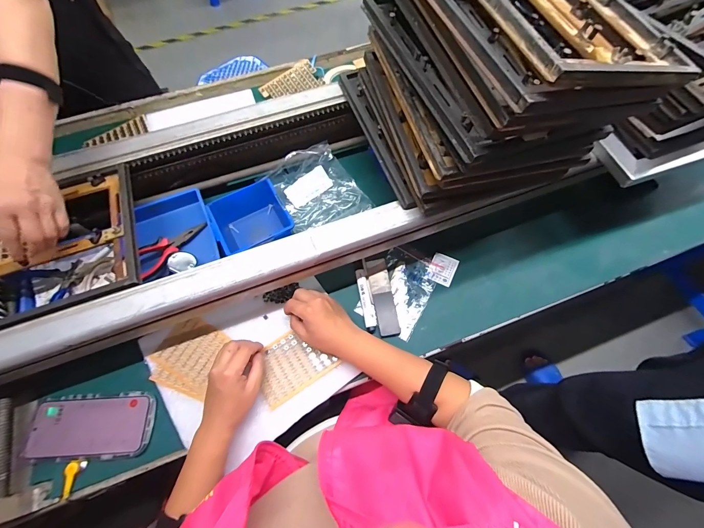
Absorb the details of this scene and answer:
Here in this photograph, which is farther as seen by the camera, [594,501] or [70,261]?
[70,261]

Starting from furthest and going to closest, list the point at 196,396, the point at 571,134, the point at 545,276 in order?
1. the point at 545,276
2. the point at 196,396
3. the point at 571,134

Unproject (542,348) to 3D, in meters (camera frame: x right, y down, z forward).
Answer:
(0.664, 0.294, 1.070)

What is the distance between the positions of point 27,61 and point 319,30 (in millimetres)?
1797

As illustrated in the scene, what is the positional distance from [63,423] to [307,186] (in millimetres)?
533

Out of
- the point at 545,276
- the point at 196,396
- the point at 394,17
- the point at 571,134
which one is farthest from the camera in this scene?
the point at 545,276

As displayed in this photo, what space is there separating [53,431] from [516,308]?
72.9 cm

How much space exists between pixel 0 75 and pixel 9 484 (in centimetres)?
53.0

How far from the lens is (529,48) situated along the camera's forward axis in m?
0.26

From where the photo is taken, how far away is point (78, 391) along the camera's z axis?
0.47 m

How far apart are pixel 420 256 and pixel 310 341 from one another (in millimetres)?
242

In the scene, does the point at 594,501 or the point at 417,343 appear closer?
the point at 594,501

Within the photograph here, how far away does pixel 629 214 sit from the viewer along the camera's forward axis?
1.903 ft

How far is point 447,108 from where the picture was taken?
35.4 centimetres

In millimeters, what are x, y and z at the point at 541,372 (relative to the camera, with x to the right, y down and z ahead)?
(654, 376, 1060)

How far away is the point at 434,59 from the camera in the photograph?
361 millimetres

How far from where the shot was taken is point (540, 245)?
1.855ft

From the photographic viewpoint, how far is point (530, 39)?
0.851 feet

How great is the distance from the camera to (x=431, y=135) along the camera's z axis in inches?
15.13

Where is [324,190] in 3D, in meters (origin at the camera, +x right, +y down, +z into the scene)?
(-0.054, -0.147, 0.609)

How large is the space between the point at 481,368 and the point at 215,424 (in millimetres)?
963

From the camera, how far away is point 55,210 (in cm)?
40.6

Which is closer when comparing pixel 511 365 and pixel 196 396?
pixel 196 396
